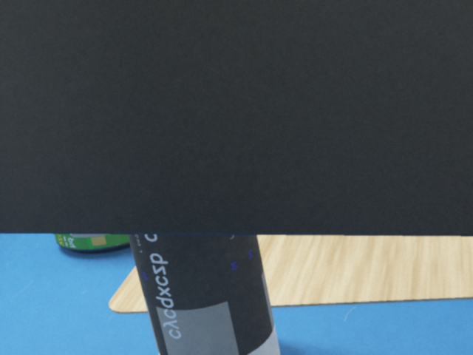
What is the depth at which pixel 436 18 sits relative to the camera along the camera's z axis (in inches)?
5.94

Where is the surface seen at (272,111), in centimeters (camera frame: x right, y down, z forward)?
(0.8, -1.4, 17.2)

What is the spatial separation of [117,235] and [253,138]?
27.0 centimetres

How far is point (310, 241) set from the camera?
1.331 feet

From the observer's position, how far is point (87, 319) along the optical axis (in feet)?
1.229

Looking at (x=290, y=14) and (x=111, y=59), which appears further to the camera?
(x=111, y=59)

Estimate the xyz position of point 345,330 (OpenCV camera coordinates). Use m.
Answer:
(0.044, 0.062, 0.324)

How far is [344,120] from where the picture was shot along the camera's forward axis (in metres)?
0.166

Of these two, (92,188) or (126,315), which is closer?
(92,188)

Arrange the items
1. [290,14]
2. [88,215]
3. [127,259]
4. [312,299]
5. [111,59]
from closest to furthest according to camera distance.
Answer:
[290,14] < [111,59] < [88,215] < [312,299] < [127,259]

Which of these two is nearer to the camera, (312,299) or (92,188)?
(92,188)

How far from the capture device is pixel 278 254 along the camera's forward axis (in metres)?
0.399

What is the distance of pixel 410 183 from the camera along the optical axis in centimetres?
16.6

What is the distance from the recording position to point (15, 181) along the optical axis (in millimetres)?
210

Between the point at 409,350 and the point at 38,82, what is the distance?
18.0cm

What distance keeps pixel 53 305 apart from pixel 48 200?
201 mm

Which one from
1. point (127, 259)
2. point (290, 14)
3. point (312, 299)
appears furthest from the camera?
point (127, 259)

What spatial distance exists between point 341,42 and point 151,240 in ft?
0.447

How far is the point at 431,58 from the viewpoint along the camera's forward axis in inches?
6.07

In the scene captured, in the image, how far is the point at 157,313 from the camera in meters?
0.291

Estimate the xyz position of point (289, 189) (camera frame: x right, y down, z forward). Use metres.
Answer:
(0.012, 0.003, 0.178)

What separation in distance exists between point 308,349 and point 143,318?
3.43 inches

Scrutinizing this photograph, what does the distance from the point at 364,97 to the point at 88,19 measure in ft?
0.216
